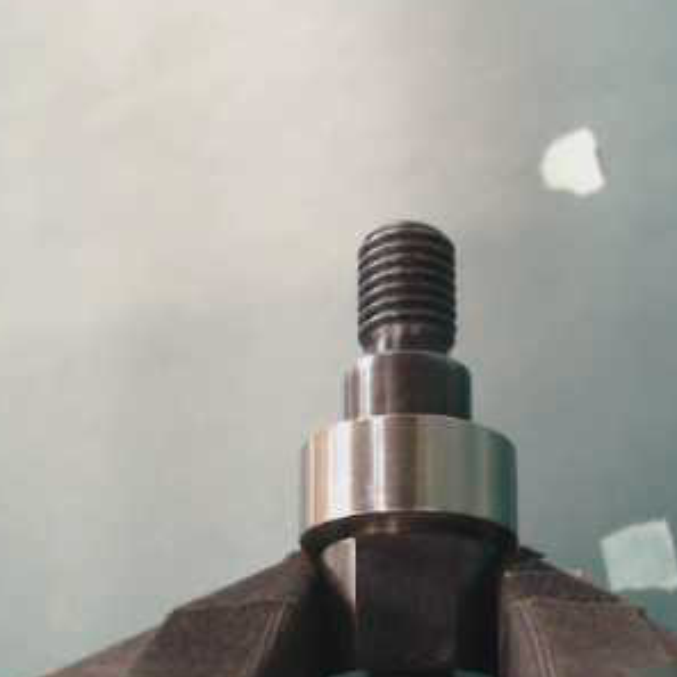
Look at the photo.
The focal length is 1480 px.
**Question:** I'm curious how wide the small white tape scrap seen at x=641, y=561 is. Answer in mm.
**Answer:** 11 mm wide.

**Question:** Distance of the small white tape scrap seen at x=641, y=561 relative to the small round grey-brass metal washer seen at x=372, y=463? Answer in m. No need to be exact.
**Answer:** I'd say 0.09 m.

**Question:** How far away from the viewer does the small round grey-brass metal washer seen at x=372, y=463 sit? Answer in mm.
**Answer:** Roughly 155 mm from the viewpoint.

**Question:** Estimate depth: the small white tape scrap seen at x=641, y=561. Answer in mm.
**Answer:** About 231 mm from the camera.

